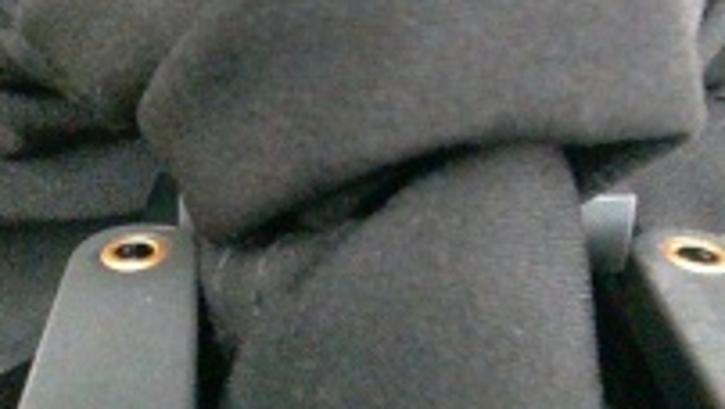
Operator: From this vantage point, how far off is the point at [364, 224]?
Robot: Around 7.2cm
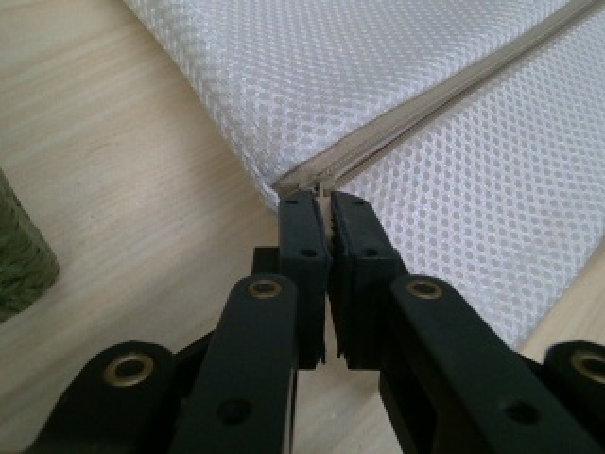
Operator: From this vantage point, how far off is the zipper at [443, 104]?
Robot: Around 16.4cm
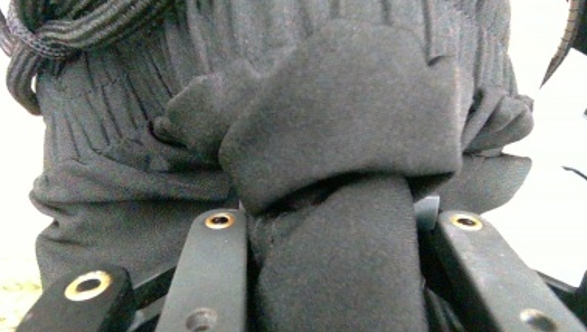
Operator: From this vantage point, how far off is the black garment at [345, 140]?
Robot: Around 7.1cm
